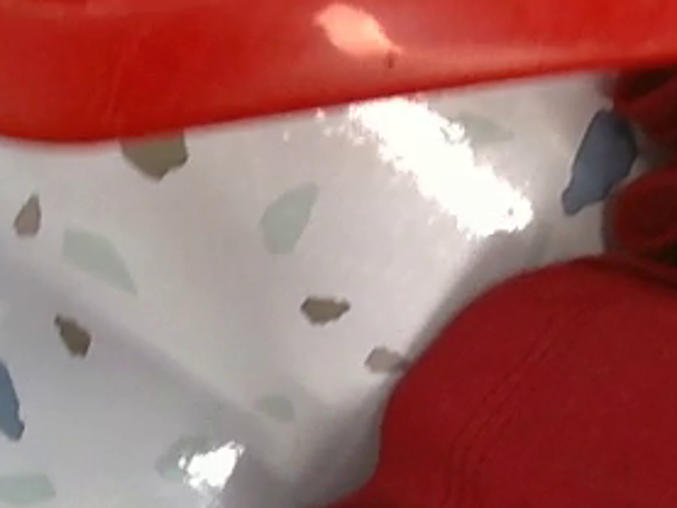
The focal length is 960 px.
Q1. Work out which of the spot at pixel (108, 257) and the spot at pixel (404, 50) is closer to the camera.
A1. spot at pixel (404, 50)

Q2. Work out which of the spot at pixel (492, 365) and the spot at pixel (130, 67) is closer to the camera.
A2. spot at pixel (130, 67)

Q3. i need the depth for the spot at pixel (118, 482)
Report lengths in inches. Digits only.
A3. 6.9

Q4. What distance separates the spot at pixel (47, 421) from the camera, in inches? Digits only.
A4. 6.8

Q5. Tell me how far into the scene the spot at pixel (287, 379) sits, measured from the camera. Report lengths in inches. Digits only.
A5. 7.0

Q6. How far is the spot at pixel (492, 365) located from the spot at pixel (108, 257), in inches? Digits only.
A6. 2.9

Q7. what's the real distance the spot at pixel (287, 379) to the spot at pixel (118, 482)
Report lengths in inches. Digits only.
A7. 1.4

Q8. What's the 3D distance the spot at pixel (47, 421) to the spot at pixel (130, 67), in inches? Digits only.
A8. 4.0

